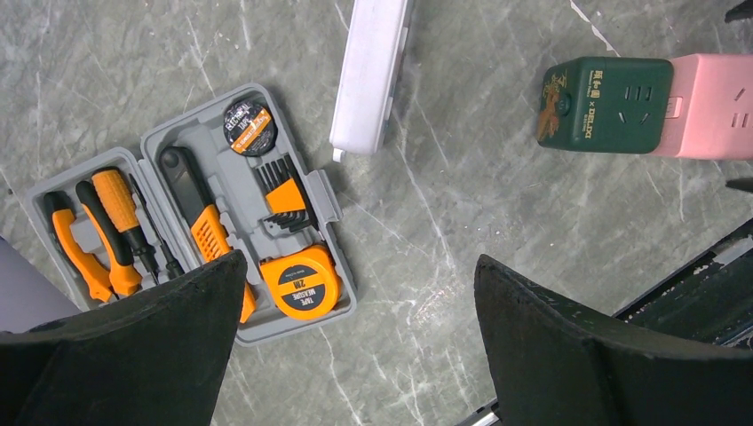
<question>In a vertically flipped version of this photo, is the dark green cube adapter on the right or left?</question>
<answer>Right.</answer>
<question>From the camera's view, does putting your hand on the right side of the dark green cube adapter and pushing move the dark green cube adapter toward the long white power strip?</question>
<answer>Yes.</answer>
